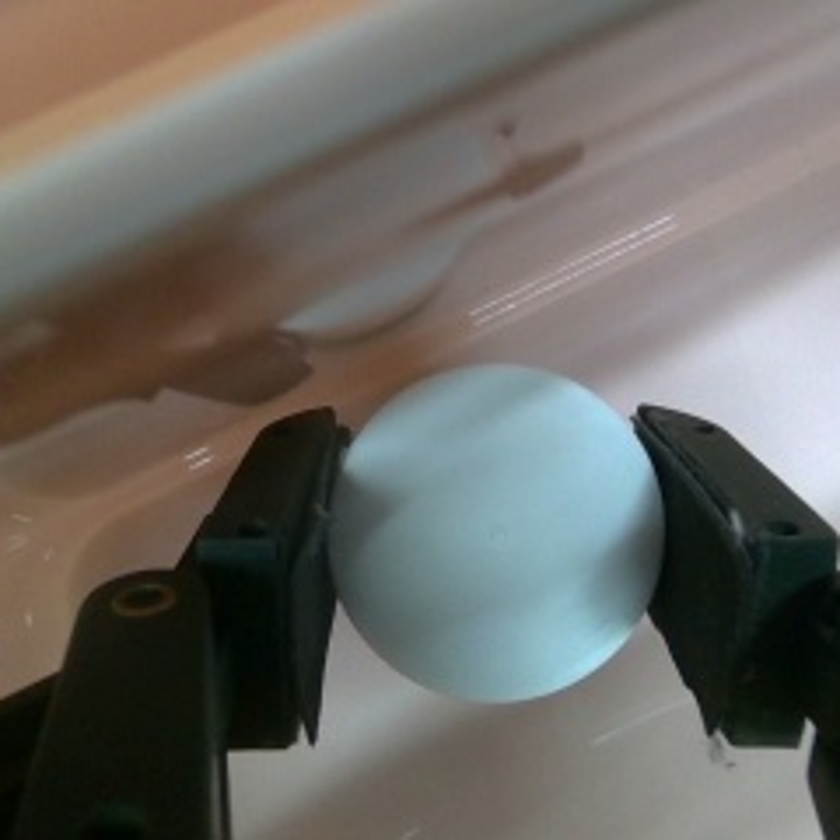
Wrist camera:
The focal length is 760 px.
what is distance of the white ball seen at (498, 516) to the camera
(Unit: centimetres) Answer: 8.7 centimetres
For my lab report, what is the width of the white ball seen at (498, 516), in centimetres? Answer: 4.0 centimetres
